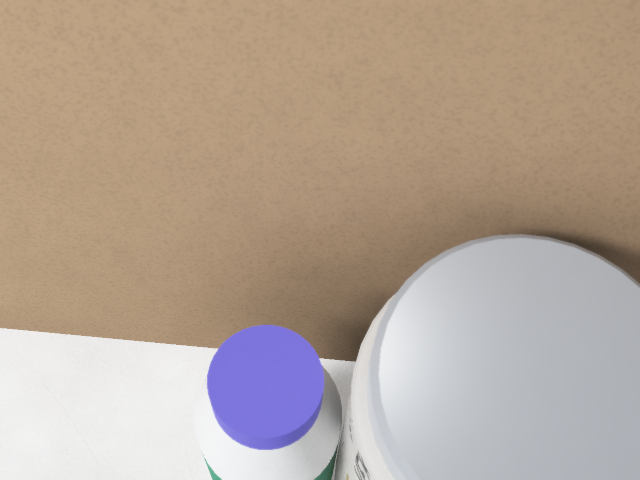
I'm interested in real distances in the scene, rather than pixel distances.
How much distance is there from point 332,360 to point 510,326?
0.139 metres

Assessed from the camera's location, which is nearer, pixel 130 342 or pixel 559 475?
pixel 559 475

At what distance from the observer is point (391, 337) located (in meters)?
0.219

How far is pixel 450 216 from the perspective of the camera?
0.786ft

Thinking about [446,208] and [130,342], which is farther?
[130,342]

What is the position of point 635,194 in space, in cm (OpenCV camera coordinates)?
(7.5, -1.1, 22.1)

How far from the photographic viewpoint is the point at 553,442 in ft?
0.685

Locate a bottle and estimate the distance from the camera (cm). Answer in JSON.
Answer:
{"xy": [268, 409], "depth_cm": 23.5}

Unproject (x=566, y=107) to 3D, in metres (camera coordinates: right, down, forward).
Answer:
(0.051, -0.027, 0.192)

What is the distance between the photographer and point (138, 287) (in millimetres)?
303

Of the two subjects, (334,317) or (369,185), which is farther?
(334,317)

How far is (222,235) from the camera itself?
262 millimetres

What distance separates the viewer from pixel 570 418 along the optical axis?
21.1 cm

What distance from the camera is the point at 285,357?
0.241 meters

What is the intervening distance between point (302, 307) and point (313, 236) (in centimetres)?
5.4

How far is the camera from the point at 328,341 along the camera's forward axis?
0.333 meters

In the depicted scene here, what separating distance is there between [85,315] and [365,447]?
144mm

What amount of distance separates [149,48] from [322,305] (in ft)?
0.443
